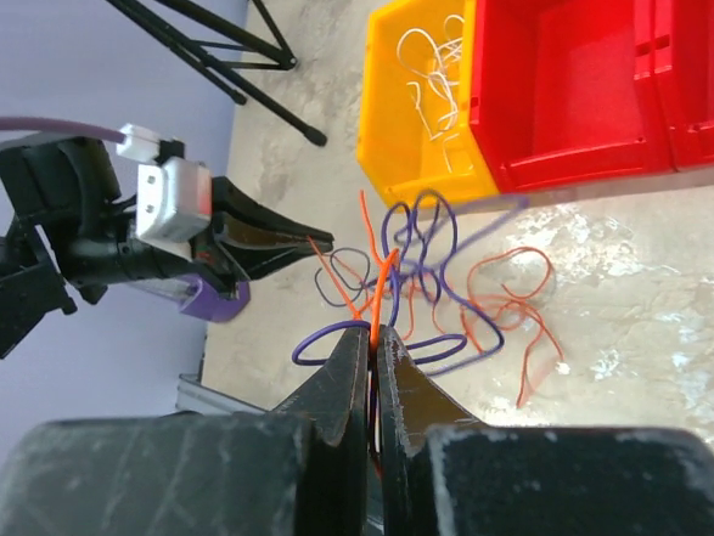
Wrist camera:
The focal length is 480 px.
Q: What's the distance to the spot at <40, 34> from the camera position (centimetres)? Just the number.
A: 68.7
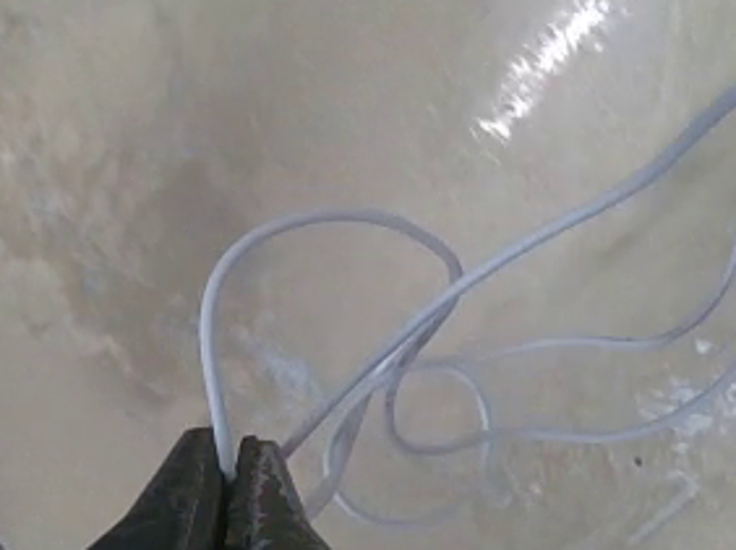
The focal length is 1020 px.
Q: What's the distance to the spot at <377, 311> from the camera position (centimetres)? Just the number.
A: 27.6
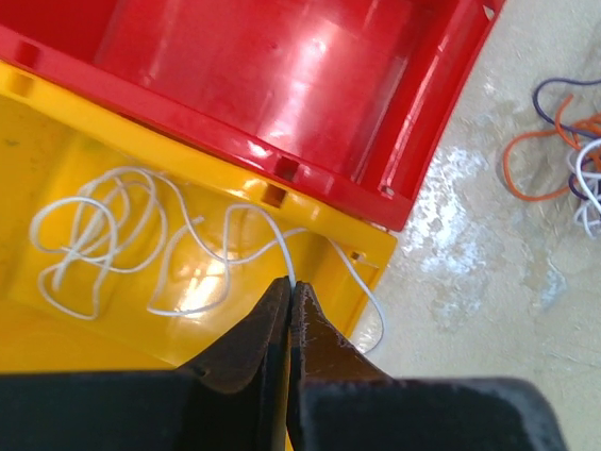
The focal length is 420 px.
Q: What's the distance to the spot at <549, 188> from the camera position (centimetres)? Just the number.
A: 21.3
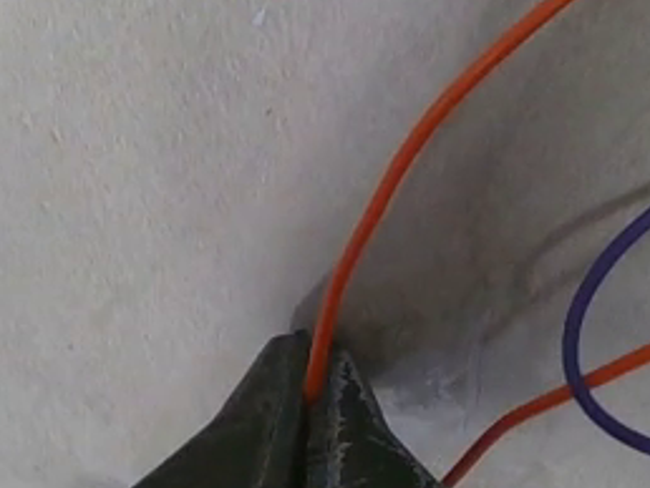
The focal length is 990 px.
Q: What's the distance to the spot at <545, 66> from the camera position (centimetres)? Just the number.
A: 10.8
